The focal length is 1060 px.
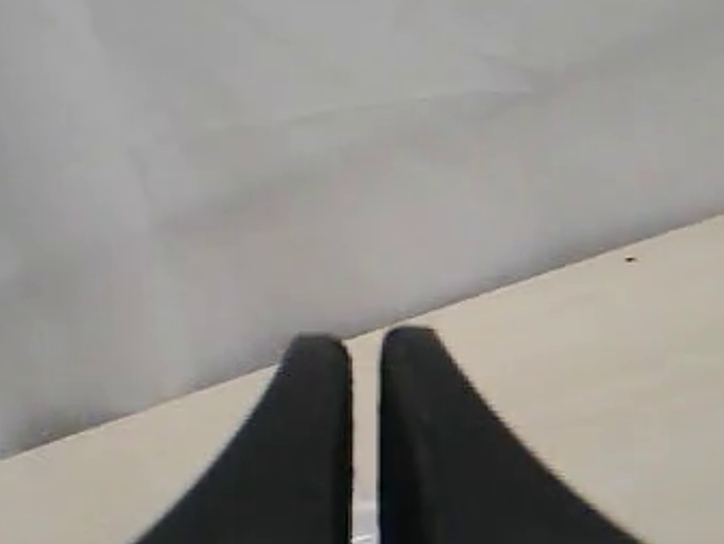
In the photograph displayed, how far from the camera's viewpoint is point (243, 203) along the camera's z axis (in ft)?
2.433

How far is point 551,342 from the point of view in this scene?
664 mm

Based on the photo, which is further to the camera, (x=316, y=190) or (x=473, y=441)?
(x=316, y=190)

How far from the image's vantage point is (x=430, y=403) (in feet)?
0.321

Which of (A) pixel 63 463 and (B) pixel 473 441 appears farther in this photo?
(A) pixel 63 463

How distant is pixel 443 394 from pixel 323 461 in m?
0.017

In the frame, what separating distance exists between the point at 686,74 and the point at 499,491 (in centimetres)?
66.3

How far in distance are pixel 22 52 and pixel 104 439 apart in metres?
0.281

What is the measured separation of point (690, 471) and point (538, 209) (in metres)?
0.263

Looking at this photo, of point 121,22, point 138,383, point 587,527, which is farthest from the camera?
point 138,383

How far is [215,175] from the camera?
0.734 meters

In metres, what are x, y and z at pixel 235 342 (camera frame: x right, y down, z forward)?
(-0.094, 0.052, 0.787)

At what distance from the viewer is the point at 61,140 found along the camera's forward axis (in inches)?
28.49

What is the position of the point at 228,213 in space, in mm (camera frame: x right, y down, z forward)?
(-94, -41, 745)

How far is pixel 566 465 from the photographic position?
1.818 ft

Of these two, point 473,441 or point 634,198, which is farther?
point 634,198

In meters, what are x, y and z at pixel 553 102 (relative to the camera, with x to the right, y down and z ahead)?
(0.128, -0.114, 0.708)

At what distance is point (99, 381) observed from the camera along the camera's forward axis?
80.2 cm

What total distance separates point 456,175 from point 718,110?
0.177 meters

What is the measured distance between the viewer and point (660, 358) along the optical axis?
607mm

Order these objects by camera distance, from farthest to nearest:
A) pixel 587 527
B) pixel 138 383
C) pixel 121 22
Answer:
pixel 138 383, pixel 121 22, pixel 587 527

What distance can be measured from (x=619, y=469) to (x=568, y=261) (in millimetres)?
243

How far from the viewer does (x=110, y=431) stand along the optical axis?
78.5cm
